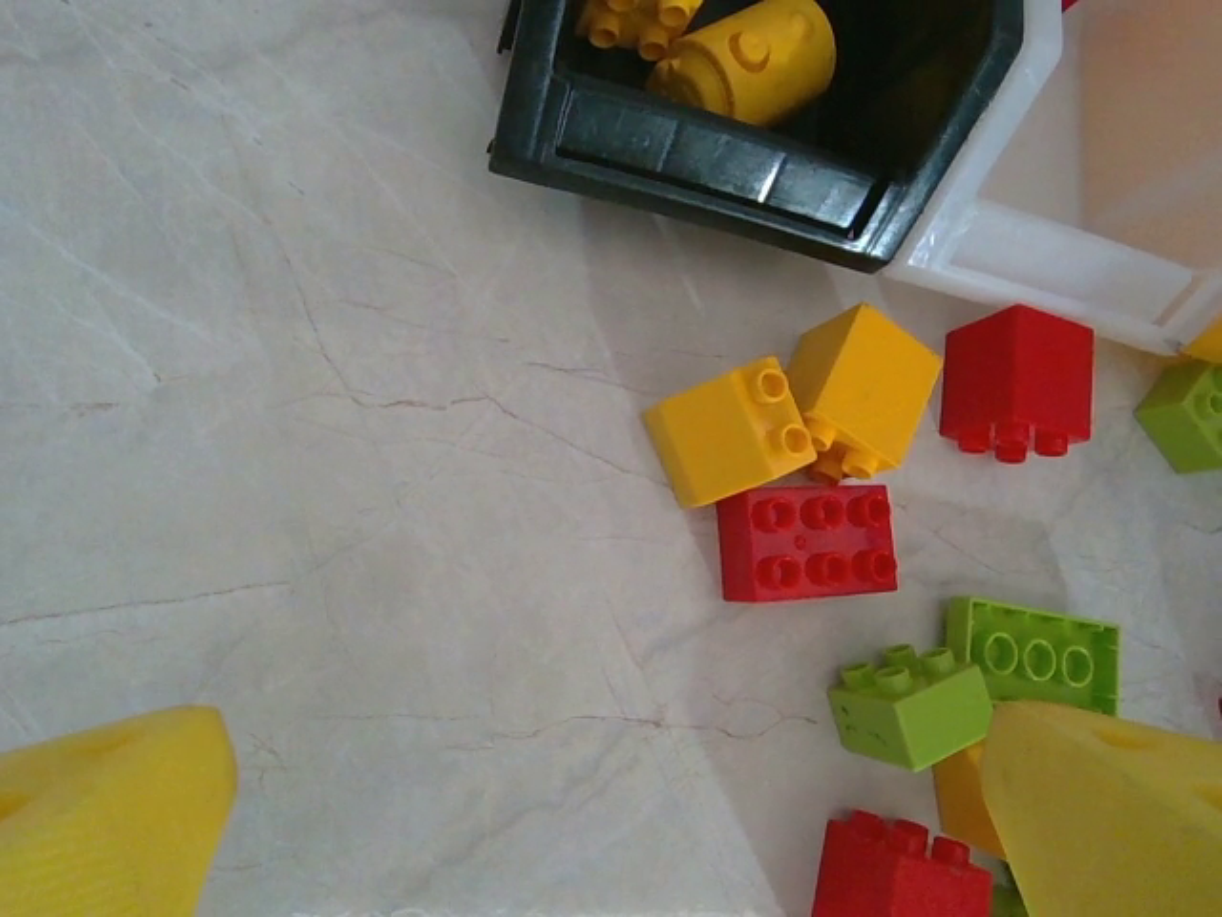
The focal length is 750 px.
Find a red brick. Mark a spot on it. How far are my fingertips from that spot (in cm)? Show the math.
Where the fingertips would meet: pixel (606, 744), depth ≈ 9.3 cm
Red brick: pixel (806, 541), depth ≈ 21.3 cm
Forward = object depth - fingertip depth = 21.3 - 9.3 = 12.0 cm
Right of the fingertips ≈ 5.8 cm
Down from the fingertips ≈ -1.2 cm
Straight-line distance = √(forward² + right² + down²) = √(12.0² + 5.8² + (-1.2)²) = 13.4 cm
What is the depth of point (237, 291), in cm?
19.3
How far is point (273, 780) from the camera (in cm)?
18.0
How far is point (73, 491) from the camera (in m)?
0.175
